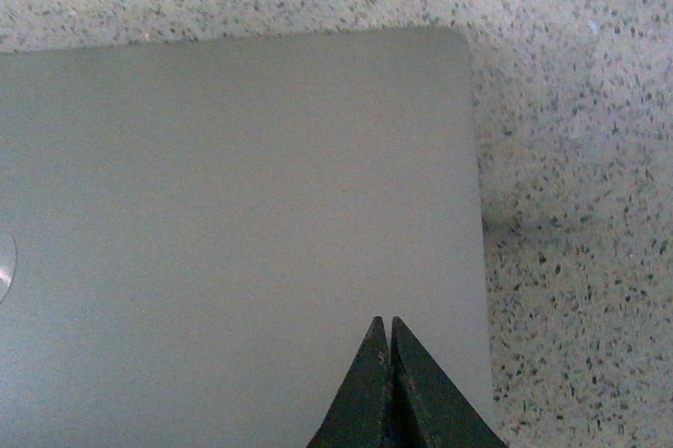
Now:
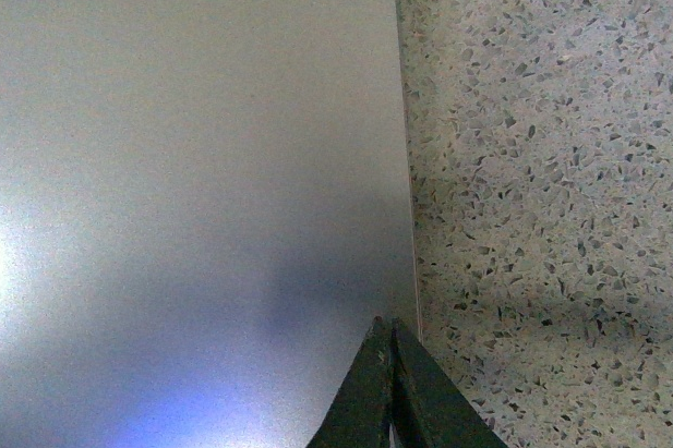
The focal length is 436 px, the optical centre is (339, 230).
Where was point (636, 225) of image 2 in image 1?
[630, 351]
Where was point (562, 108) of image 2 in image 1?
[581, 255]
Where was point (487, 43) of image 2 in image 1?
[529, 197]
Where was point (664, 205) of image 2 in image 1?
[652, 339]
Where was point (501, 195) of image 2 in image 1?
[531, 317]
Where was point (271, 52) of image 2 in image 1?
[366, 190]
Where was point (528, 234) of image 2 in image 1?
[549, 349]
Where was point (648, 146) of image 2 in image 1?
[643, 293]
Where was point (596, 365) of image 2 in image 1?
out of view
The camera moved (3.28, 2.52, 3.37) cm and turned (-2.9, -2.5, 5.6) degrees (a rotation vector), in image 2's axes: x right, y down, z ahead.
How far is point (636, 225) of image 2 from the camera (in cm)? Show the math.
Same point in image 1: (630, 351)
Lens distortion: small
Without the rotation = (630, 351) rotated by (2.9, 2.5, -5.6) degrees = (665, 301)
Disparity in y = 301 - 225 = 76 px
Pixels from centre = 301 - 230 = 71 px
Depth = (focal length * move down - pixels from centre * move ahead) / disparity = (436 * 2.52 - 71 * 3.37) / 76 = (1098.72 - 239.27) / 76 = 859.45 / 76 = 11.3 cm
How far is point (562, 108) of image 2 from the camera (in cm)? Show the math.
Same point in image 1: (581, 255)
Lens distortion: small
Without the rotation = (581, 255) rotated by (2.9, 2.5, -5.6) degrees = (607, 208)
Disparity in y = 208 - 108 = 100 px
Pixels from centre = 208 - 230 = -22 px
Depth = (focal length * move down - pixels from centre * move ahead) / disparity = (436 * 2.52 - (-22) * 3.37) / 100 = (1098.72 - (-74.14)) / 100 = 1172.86 / 100 = 11.7 cm
